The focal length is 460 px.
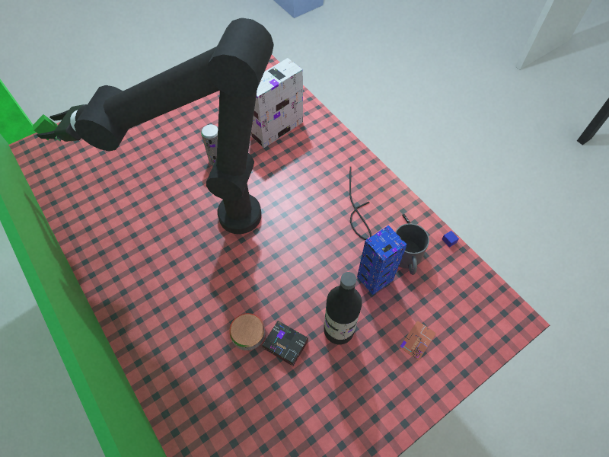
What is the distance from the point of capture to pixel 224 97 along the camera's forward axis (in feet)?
2.887

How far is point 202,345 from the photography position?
1125 millimetres

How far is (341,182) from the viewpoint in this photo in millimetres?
1377

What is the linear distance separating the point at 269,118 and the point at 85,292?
69.6 centimetres

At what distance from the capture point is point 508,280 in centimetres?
211.0

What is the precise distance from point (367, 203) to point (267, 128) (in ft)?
1.238

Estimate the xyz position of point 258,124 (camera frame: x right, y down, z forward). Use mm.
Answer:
(-137, -309, 1369)

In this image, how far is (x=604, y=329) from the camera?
1.991m

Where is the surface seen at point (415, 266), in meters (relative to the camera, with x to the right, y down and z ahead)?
(0.279, 0.097, 1.157)

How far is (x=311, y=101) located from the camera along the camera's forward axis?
1550 millimetres

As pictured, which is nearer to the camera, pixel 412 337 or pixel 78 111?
pixel 78 111

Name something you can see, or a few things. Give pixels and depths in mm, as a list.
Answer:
- can (210, 142): 1308 mm
- box (381, 259): 1030 mm
- block (450, 238): 1249 mm

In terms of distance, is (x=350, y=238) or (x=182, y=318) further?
(x=350, y=238)

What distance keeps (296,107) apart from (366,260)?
1.895 ft

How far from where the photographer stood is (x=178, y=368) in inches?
43.19

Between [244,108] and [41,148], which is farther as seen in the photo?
[41,148]

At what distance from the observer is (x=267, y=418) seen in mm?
1039

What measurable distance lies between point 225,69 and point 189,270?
1.992 ft
